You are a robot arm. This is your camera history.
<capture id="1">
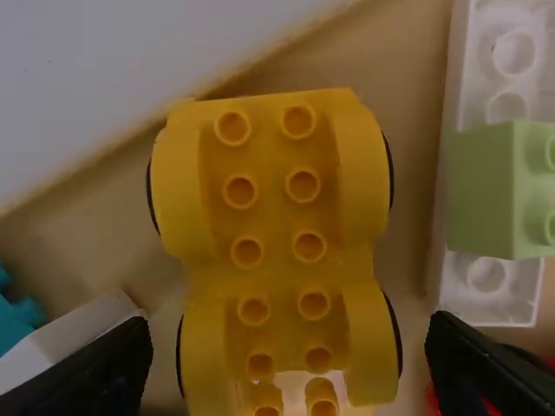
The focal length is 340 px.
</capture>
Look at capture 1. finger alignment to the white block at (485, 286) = 2.6 inches to the right and 0.0 inches up
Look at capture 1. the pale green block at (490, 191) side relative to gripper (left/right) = right
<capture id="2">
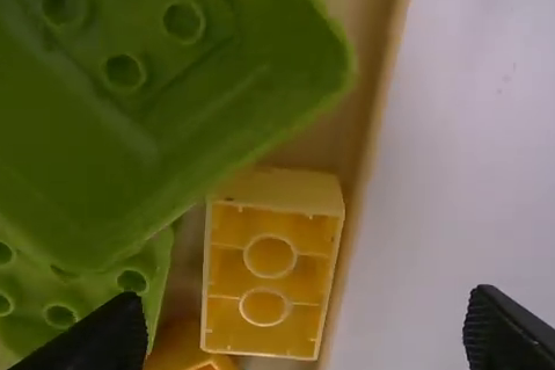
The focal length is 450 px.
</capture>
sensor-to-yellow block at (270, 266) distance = 4.6 inches
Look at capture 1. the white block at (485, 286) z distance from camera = 4.4 inches
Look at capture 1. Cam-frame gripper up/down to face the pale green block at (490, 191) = up
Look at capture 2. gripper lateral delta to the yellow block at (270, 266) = 0.3 inches to the left
